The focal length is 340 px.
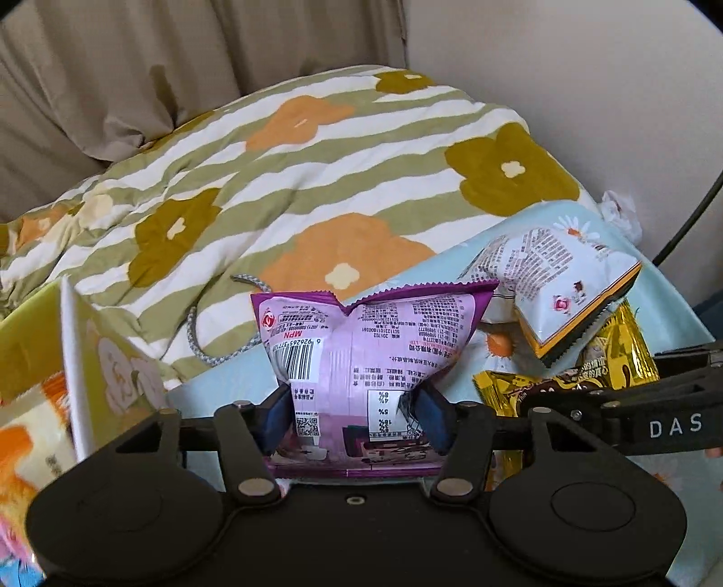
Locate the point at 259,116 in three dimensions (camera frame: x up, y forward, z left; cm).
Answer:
(52.2, 75.0, 25.5)

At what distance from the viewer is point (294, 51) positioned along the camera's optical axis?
0.91m

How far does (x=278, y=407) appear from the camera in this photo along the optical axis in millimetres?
118

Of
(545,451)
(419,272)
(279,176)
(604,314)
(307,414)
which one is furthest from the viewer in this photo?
(279,176)

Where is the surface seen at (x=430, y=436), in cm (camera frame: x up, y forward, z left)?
(-4.4, 11.3, -2.7)

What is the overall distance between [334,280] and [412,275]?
236mm

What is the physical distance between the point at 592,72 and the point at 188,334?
99.8 centimetres

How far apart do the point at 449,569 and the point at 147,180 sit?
96.3 cm

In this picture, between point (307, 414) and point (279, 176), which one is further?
point (279, 176)

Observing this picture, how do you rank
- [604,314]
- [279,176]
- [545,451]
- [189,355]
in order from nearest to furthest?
[545,451] → [604,314] → [189,355] → [279,176]

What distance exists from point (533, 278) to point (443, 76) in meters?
1.15

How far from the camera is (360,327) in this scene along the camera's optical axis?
138 millimetres

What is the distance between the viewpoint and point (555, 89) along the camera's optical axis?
1.991ft

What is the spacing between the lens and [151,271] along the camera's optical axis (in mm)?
553

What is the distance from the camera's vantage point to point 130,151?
2.534ft

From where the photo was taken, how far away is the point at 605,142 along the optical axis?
1.861 ft

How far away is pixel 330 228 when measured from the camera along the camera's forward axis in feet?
1.79

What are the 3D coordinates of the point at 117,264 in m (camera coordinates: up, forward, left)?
(0.104, 0.575, 0.504)

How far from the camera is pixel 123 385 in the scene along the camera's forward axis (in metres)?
0.16

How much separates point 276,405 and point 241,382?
0.401 ft

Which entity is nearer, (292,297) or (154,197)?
(292,297)

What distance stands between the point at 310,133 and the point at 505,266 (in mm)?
664

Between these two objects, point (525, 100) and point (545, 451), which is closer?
point (545, 451)
